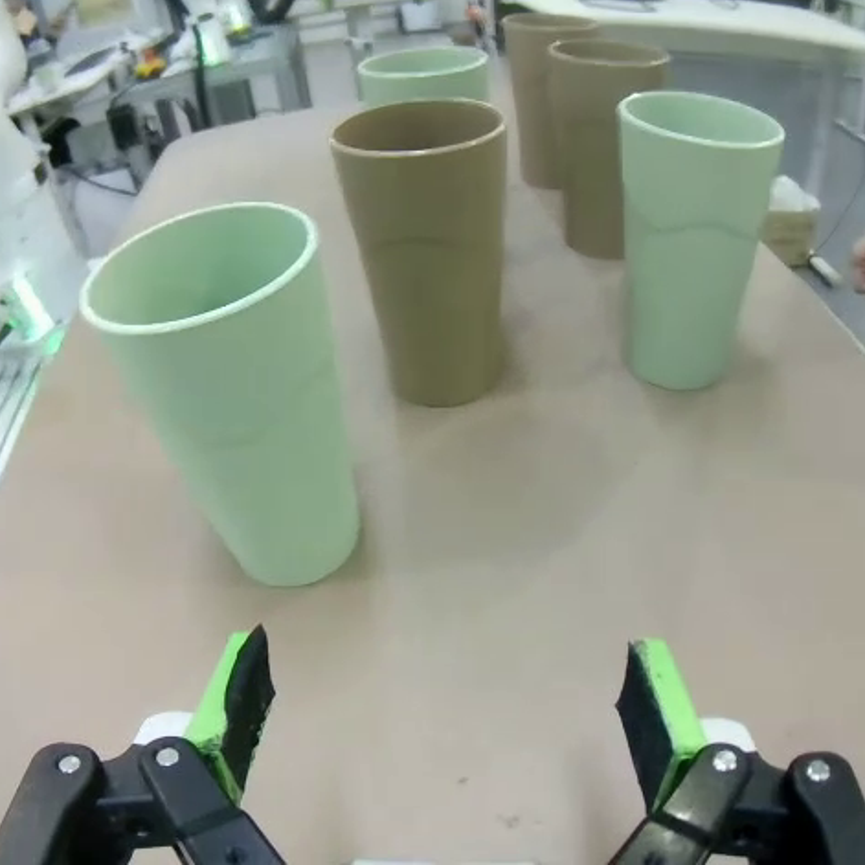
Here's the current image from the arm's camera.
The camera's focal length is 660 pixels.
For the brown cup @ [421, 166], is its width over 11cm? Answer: no
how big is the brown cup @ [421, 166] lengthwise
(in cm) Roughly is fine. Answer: around 17cm
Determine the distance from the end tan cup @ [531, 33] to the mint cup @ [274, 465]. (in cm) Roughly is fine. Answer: around 45cm
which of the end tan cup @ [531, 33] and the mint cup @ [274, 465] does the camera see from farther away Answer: the end tan cup
